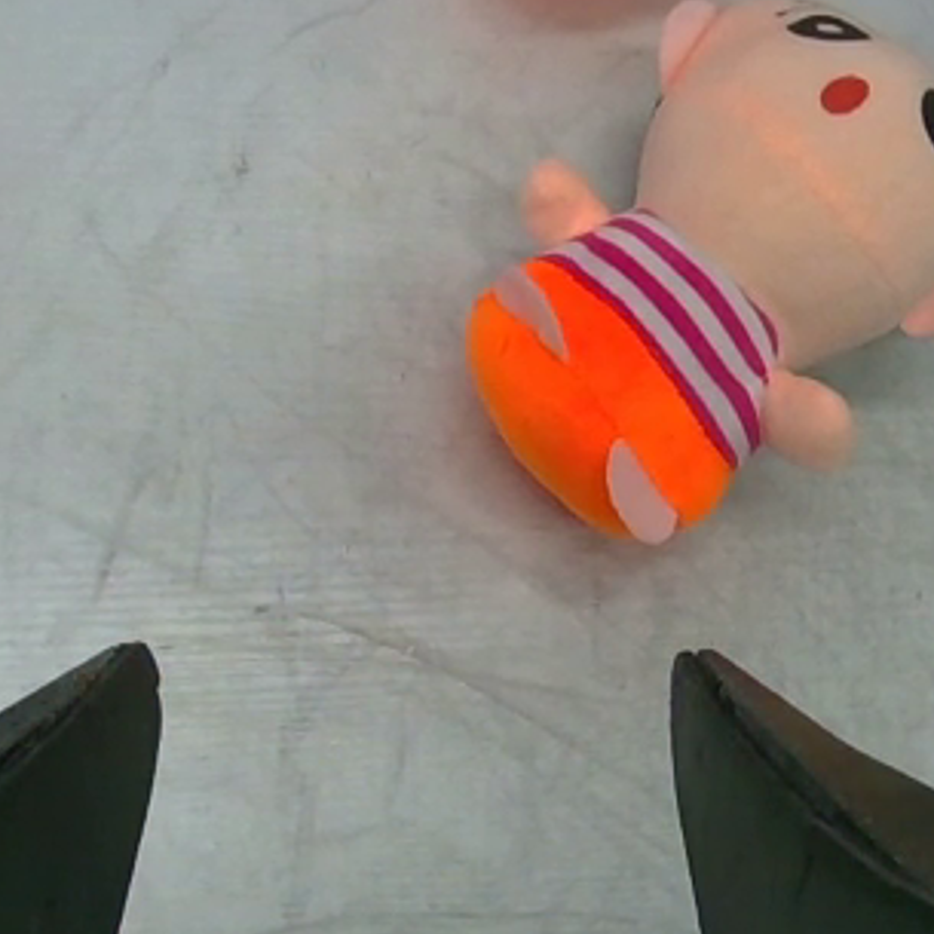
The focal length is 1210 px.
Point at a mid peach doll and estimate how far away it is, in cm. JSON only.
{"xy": [816, 185], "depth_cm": 31.7}
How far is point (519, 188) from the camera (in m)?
0.41
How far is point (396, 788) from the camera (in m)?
0.36
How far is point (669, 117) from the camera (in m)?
0.34
